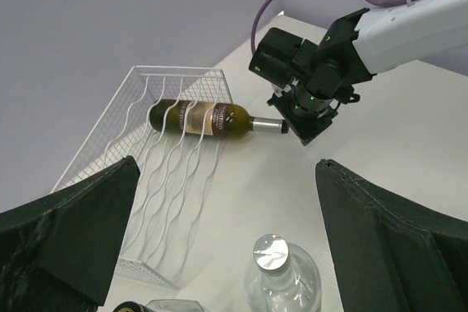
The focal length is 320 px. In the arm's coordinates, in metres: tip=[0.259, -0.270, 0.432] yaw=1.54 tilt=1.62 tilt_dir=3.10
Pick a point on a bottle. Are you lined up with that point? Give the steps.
Bottle: pixel (283, 280)
Spot straight below the gripper: (278, 306)
Offset right in the image ≈ 0.011 m
Offset up in the image ≈ 0.013 m
Image right, in the arm's axes = (cos(yaw), sin(yaw)) = (cos(1.54), sin(1.54)) = (0.031, 1.000)
Image up, in the arm's axes = (-sin(yaw), cos(yaw)) = (-1.000, 0.031)
Move = offset right × image right + offset up × image up = 0.011 × (0.031, 1.000) + 0.013 × (-1.000, 0.031) = (-0.013, 0.011) m
New position = tip + move = (0.259, -0.270) + (-0.013, 0.011) = (0.246, -0.259) m
Length of the move = √((-0.013)² + 0.011²) = 0.017 m
Lined up (within 0.02 m)? 0.017 < 0.02, so yes
